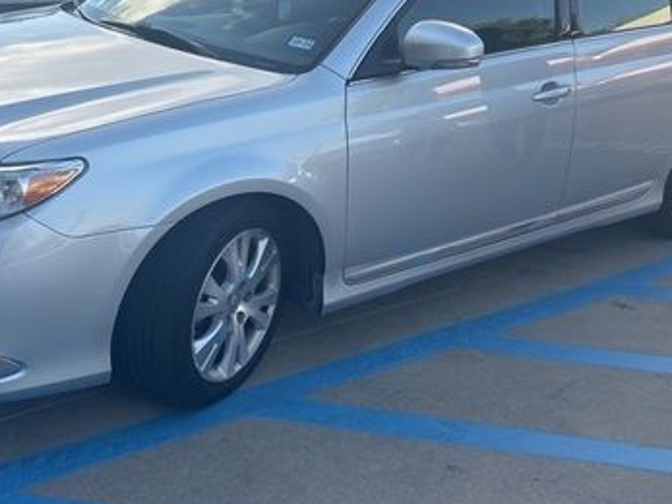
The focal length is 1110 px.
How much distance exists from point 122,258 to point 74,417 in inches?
28.5

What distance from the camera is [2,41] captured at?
4223 millimetres

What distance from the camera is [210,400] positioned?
3788 mm

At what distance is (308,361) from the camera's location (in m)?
4.30

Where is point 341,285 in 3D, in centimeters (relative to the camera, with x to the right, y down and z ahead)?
(2, 12, 410)

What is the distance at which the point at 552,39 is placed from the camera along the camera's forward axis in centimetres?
480

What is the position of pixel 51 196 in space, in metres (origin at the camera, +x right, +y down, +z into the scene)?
(-0.82, -0.16, 3.16)

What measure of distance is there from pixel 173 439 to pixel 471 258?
63.1 inches

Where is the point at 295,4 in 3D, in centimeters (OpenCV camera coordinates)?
(-16, -96, 427)

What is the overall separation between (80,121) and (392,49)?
1262mm

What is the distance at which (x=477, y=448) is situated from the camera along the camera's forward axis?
3784 mm

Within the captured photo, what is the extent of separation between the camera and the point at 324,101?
384 cm

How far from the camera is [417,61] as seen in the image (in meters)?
3.98

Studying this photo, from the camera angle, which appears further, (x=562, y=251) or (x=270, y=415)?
(x=562, y=251)

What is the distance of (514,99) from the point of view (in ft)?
14.9

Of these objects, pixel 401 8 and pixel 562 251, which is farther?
pixel 562 251

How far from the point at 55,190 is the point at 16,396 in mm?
623

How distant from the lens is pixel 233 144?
11.6 ft

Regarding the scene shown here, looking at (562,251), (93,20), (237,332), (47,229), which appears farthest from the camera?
(562,251)

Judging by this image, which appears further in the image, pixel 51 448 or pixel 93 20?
pixel 93 20

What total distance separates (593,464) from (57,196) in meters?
1.95

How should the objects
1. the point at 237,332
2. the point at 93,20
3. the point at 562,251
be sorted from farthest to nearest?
the point at 562,251 → the point at 93,20 → the point at 237,332

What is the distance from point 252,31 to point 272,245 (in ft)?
2.97
